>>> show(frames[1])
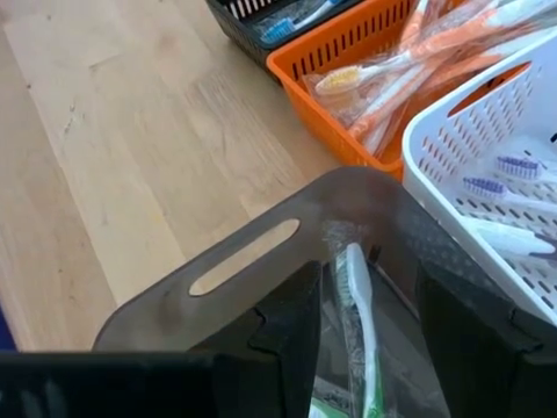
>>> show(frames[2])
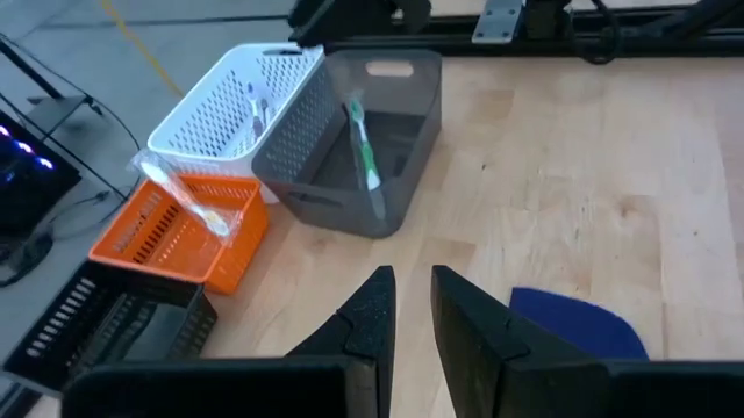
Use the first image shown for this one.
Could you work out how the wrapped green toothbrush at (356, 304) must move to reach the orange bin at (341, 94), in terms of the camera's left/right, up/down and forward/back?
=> Left by 0.6 centimeters, up by 12.0 centimeters, forward by 4.4 centimeters
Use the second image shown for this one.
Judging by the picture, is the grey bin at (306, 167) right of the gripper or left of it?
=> Left
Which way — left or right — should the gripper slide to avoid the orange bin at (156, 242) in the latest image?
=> Right
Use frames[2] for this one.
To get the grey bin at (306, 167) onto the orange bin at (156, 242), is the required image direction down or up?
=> Down
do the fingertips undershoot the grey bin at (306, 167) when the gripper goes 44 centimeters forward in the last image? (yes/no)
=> No
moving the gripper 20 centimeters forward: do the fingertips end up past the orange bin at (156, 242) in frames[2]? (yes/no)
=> No
